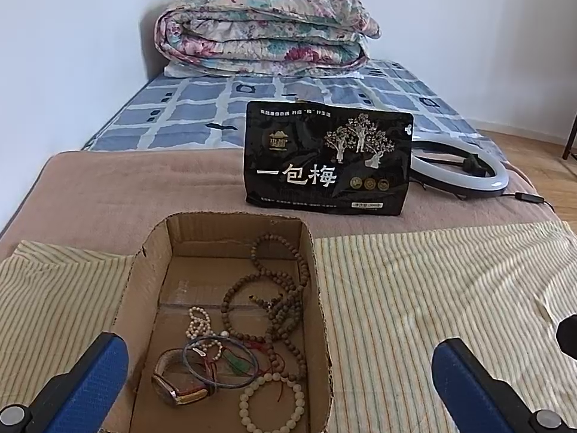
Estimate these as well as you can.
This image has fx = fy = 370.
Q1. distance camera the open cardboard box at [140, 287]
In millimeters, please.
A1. 347 millimeters.

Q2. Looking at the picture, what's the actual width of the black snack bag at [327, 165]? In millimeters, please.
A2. 152 millimeters.

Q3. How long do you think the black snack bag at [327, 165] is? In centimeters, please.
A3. 23.4 centimeters.

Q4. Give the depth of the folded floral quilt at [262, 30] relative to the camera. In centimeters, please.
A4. 107.0 centimeters.

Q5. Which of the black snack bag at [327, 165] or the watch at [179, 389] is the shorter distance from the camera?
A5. The watch.

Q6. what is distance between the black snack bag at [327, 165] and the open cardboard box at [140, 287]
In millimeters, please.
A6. 300 millimeters.

